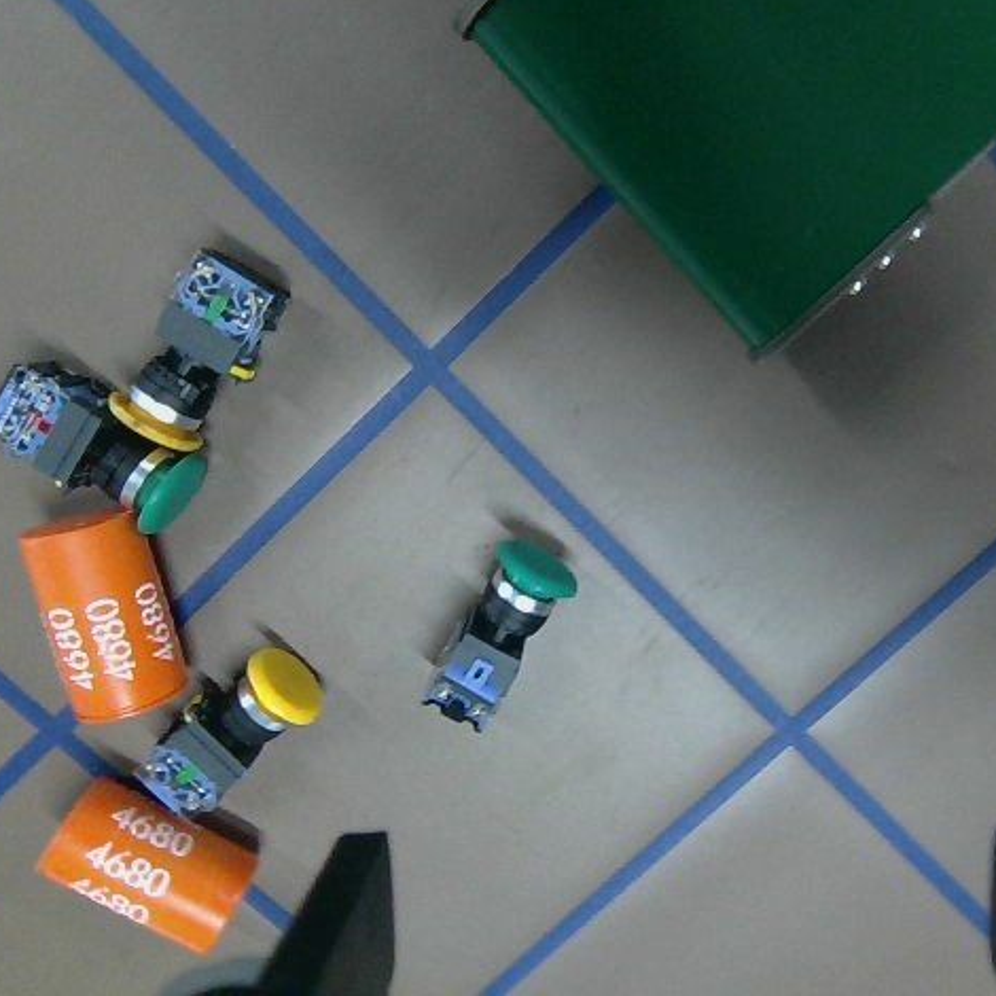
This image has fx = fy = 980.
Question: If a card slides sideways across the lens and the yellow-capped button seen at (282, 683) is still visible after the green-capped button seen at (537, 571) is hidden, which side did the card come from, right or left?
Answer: Right

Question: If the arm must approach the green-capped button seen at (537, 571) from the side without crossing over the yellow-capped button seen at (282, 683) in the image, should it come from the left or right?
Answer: Right

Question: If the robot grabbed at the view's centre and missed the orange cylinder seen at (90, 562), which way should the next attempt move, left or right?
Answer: Left

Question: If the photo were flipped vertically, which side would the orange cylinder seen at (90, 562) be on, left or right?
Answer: Left

